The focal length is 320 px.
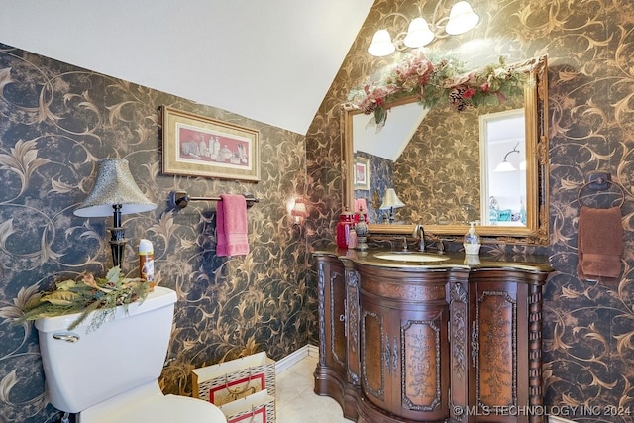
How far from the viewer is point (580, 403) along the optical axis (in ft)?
5.40

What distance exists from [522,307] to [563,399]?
2.05 feet

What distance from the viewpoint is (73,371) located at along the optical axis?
1.21 meters

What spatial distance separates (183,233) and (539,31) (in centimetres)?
225

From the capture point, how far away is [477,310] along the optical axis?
63.1 inches

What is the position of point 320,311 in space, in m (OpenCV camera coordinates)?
(0.02, 0.67, 2.14)

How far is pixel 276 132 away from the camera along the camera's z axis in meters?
2.40

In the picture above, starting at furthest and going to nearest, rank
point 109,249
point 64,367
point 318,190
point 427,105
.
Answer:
1. point 318,190
2. point 427,105
3. point 109,249
4. point 64,367

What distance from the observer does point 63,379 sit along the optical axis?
120 centimetres

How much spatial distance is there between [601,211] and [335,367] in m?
1.70

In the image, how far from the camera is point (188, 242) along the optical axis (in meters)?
1.84

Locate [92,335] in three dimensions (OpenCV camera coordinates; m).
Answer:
(-0.86, 0.48, 1.23)

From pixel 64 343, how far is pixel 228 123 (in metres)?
1.39

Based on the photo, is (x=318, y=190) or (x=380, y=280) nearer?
(x=380, y=280)

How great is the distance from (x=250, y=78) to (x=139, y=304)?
1.43 m

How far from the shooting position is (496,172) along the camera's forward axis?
186cm

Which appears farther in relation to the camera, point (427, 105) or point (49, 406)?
point (427, 105)

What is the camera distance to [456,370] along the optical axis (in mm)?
1584

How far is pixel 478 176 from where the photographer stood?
6.33ft

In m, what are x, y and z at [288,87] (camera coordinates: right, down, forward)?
(-0.20, -0.87, 2.26)

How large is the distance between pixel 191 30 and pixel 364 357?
6.50 feet

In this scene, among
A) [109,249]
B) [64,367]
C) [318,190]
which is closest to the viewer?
[64,367]

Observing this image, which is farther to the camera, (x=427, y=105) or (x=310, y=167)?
(x=310, y=167)
